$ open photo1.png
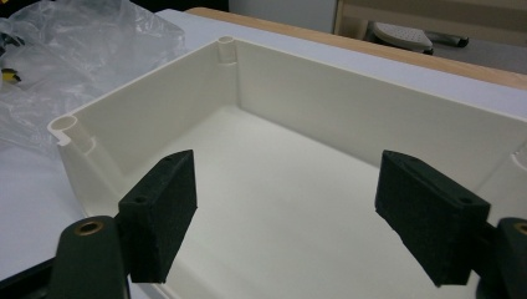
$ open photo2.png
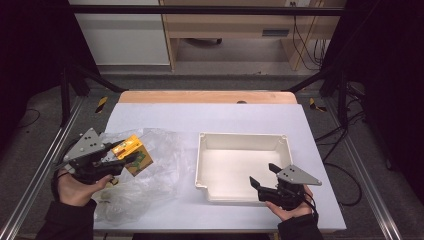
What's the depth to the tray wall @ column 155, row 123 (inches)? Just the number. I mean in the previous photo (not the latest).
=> 10.1
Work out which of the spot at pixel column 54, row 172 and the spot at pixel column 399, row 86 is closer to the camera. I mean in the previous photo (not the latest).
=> spot at pixel column 399, row 86
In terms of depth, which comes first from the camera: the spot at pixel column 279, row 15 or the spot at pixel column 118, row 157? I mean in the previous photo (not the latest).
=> spot at pixel column 118, row 157
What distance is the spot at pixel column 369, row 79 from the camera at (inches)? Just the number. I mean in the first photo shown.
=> 8.7
